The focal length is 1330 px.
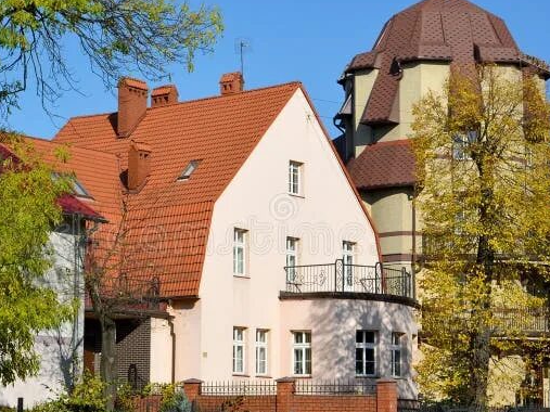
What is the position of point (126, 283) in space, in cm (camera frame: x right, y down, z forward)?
(-418, 218, 3733)

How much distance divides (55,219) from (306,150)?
20.3m

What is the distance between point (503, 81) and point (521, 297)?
679 cm

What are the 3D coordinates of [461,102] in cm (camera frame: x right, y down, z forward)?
(539, -299, 3888)

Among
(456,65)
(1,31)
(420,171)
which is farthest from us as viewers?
(456,65)

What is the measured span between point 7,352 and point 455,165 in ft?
58.5

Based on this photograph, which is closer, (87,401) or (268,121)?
(87,401)

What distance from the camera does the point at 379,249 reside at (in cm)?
4791

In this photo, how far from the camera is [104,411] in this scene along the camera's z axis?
28.0m

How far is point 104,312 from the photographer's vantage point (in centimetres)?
3601

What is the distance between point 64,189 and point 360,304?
18090 millimetres

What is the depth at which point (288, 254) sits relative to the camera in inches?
1718

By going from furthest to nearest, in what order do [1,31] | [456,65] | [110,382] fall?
[456,65] → [110,382] → [1,31]

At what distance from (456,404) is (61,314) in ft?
55.3

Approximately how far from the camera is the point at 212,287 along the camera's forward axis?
4030cm

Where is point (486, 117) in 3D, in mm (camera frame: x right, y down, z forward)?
(6101, -2551, 38845)

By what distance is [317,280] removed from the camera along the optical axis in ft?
144

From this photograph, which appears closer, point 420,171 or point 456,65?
point 420,171

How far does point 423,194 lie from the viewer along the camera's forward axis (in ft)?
130

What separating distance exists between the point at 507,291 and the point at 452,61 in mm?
18688

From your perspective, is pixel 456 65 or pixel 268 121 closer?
pixel 268 121

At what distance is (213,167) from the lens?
139 ft

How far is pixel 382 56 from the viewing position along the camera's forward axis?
5640cm
